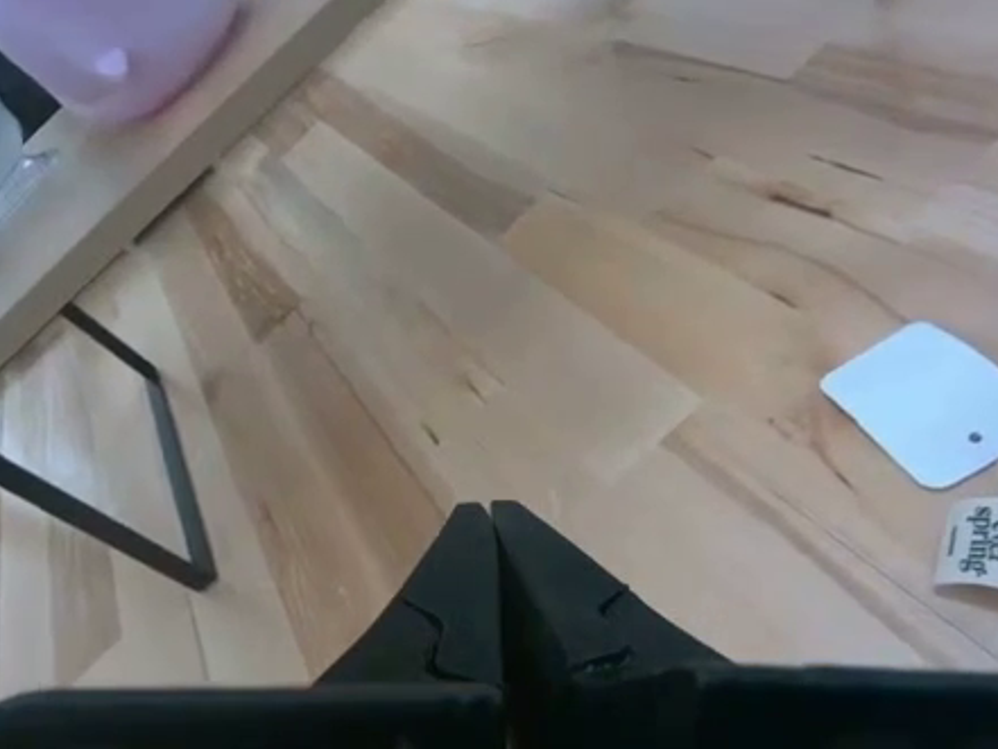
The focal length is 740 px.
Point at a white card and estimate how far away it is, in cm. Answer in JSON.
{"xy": [942, 410], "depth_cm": 20.4}
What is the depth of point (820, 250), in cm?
25.6
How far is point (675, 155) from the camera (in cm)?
32.4
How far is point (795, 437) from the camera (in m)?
0.225
